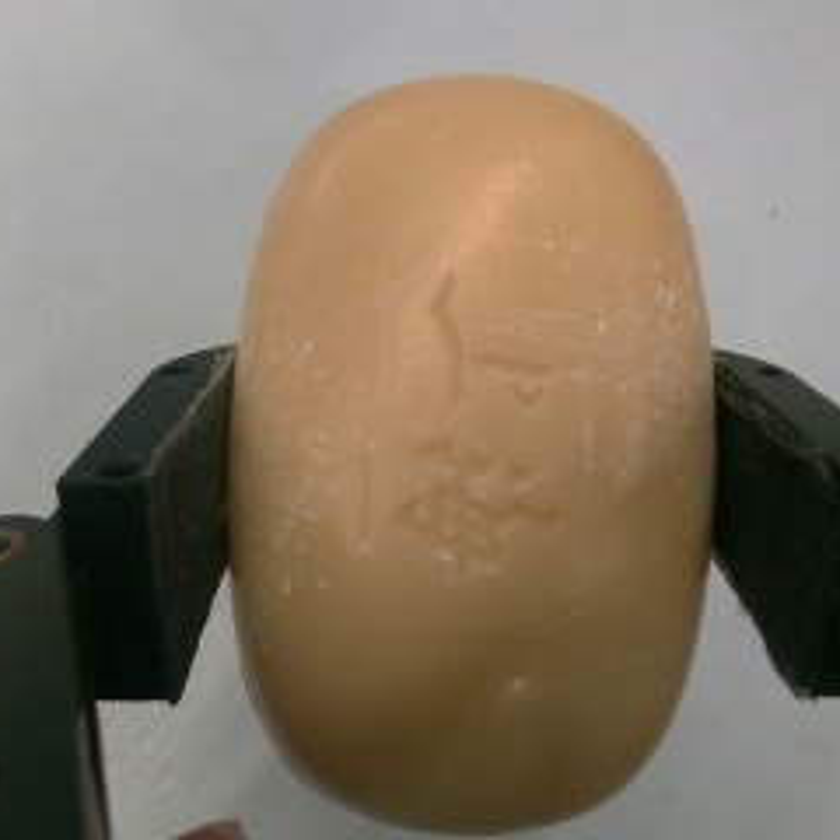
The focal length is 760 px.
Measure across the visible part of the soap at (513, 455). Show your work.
Actual size ≈ 5.7 cm
Edges: (229, 455), (712, 455)
Size in pixels = 712 − 229 = 483 px
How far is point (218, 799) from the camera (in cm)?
15.9
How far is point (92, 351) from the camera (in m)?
0.18
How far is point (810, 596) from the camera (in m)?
0.08
